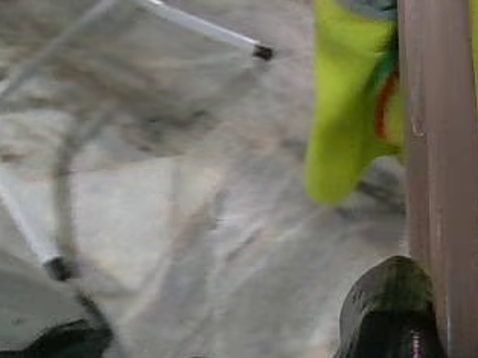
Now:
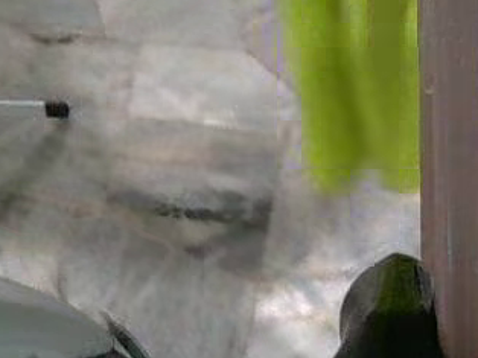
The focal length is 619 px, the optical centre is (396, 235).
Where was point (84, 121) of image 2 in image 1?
[282, 68]
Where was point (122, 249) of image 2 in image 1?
[281, 188]
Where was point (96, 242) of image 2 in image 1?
[260, 175]
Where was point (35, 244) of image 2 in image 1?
[208, 158]
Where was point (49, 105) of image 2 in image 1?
[258, 46]
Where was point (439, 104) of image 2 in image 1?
moved
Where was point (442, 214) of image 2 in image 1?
moved
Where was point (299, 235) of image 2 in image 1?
hidden
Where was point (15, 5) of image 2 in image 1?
out of view
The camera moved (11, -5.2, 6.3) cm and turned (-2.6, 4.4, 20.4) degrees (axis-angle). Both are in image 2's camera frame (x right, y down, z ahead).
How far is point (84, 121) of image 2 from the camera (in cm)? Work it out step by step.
In image 1: (282, 68)
Lens distortion: small
With the camera's turn undone = (282, 68) rotated by (2.6, -4.4, -20.4) degrees = (173, 95)
Parallax in x = 173 - 84 = 89 px
Pixels from centre = 173 - 396 = -223 px
Depth = (focal length · move right - pixels from centre · move ahead) / parallax = (619 · 11 - (-223) · 6.3) / 89 = (6809 - (-1404.9)) / 89 = 8213.9 / 89 = 92.3 cm
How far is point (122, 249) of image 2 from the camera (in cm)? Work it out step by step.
In image 1: (281, 188)
Lens distortion: small
With the camera's turn undone = (281, 188) rotated by (2.6, -4.4, -20.4) degrees = (217, 212)
Parallax in x = 217 - 122 = 95 px
Pixels from centre = 217 - 396 = -179 px
Depth = (focal length · move right - pixels from centre · move ahead) / parallax = (619 · 11 - (-179) · 6.3) / 95 = (6809 - (-1127.7)) / 95 = 7936.7 / 95 = 83.5 cm
